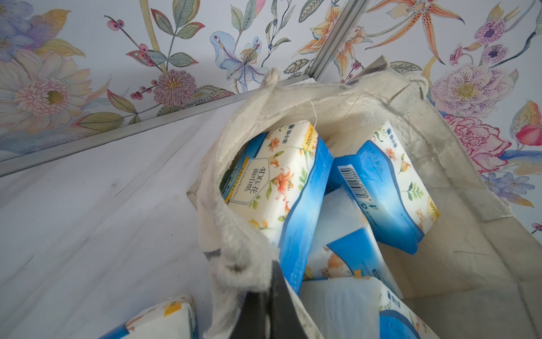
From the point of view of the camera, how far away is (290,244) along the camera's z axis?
12.4 cm

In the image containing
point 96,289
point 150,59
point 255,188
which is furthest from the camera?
point 150,59

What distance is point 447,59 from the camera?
1.380ft

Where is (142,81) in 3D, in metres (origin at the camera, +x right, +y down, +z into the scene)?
(-0.222, -0.138, 0.335)

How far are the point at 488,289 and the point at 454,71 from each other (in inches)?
16.61

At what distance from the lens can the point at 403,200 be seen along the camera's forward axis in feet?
0.65

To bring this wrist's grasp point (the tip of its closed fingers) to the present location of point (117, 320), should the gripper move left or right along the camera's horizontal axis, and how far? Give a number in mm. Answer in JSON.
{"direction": "left", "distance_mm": 199}

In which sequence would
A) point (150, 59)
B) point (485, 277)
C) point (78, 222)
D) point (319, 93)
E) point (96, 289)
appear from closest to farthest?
1. point (319, 93)
2. point (485, 277)
3. point (96, 289)
4. point (78, 222)
5. point (150, 59)

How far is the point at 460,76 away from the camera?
0.41 m

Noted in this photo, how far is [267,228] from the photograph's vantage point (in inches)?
4.55

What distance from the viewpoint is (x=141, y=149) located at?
0.35m

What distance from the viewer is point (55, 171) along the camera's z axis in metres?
0.29

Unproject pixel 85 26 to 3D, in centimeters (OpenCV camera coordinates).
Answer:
(-23.0, -16.3, 23.9)

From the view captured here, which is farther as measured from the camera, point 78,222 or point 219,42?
point 219,42

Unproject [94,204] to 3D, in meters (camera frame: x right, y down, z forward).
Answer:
(-0.268, 0.057, 0.293)

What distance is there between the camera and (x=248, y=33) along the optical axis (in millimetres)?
400

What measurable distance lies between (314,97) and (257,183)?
90 mm

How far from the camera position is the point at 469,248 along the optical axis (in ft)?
0.71

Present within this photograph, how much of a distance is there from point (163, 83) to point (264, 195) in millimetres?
349

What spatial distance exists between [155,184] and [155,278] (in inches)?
5.53

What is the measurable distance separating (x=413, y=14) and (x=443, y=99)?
0.20m

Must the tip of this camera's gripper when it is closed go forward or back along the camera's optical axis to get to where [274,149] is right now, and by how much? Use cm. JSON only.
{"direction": "forward", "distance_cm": 5.7}

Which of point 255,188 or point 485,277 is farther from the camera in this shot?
point 485,277

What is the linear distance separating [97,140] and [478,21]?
747mm

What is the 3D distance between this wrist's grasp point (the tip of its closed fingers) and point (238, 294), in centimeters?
2.4

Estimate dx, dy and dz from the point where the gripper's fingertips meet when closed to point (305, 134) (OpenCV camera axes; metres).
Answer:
(0.030, -0.073, 0.057)

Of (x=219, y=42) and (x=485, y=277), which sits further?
(x=219, y=42)
